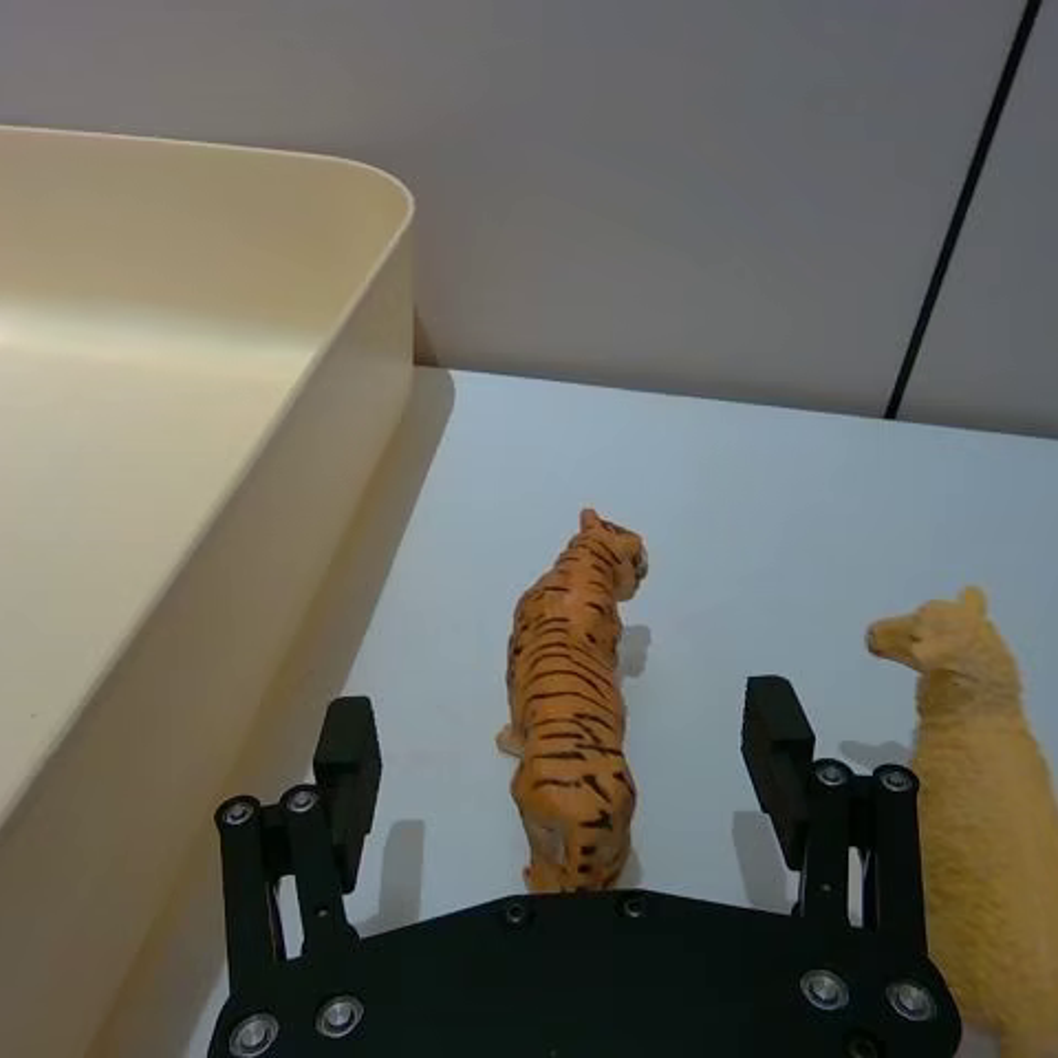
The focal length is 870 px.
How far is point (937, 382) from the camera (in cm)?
33.4
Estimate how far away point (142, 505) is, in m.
0.290
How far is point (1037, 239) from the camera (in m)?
0.293
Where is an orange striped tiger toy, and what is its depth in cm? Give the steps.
Location: (574, 706)
Endpoints: (507, 698), (622, 703)
Apparent span = √((622 - 507)² + (703 - 698)²) = 115 px
Physical span ≈ 2.5 cm
Depth = focal length · physical span / apparent span = 870 · 2.5 / 115 = 18.9 cm
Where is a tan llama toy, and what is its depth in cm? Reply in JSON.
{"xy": [995, 838], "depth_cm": 15.3}
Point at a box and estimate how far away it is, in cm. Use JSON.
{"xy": [358, 333], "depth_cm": 23.7}
